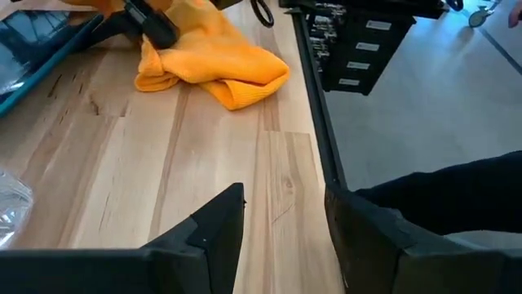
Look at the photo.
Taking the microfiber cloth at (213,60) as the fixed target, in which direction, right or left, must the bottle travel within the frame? right
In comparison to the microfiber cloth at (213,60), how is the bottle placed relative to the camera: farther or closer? closer
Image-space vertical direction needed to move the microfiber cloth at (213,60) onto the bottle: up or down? down
